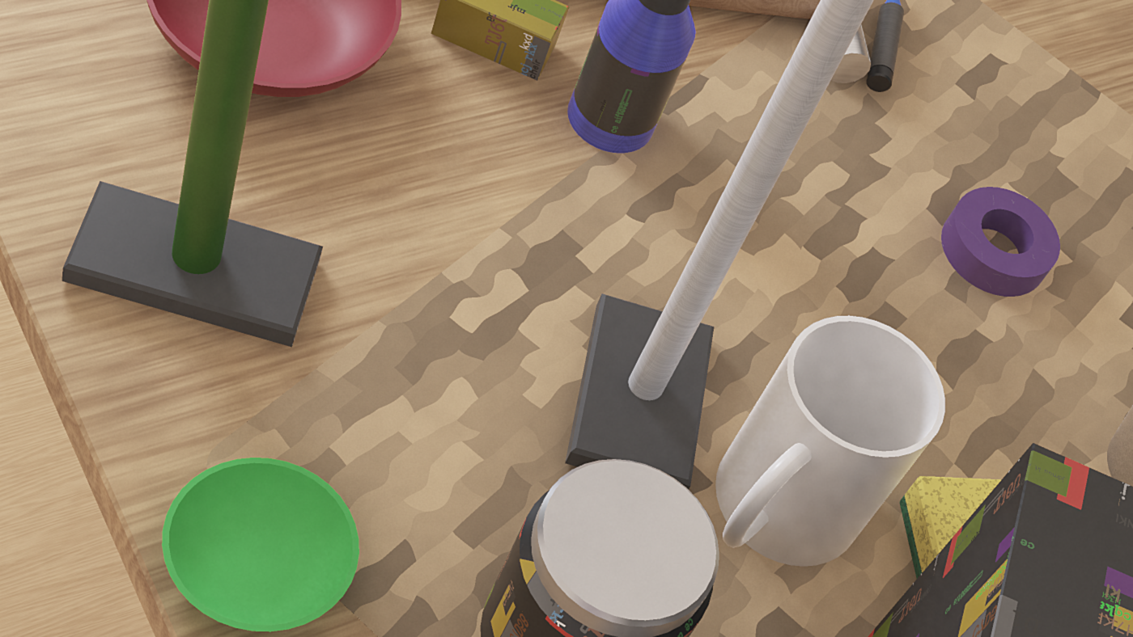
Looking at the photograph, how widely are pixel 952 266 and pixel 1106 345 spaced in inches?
3.84

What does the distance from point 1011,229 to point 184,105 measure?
47.3 cm

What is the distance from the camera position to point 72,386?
907 millimetres

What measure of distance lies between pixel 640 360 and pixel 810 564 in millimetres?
131

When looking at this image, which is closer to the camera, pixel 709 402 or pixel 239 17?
pixel 239 17

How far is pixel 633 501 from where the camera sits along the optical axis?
2.706 ft

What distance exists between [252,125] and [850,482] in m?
0.37

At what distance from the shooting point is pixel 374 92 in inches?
41.76

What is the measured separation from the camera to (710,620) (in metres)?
0.92

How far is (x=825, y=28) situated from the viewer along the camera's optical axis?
0.76 meters

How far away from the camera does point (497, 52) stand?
1.09m

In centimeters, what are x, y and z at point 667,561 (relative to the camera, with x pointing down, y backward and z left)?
(10.2, -81.2, -4.2)

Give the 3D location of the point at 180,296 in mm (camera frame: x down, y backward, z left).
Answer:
(-11, -934, 187)

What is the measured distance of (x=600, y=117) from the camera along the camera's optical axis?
3.480 feet

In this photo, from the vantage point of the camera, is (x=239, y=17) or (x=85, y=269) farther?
(x=85, y=269)

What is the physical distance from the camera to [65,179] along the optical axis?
975mm

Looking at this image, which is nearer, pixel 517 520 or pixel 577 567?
pixel 577 567
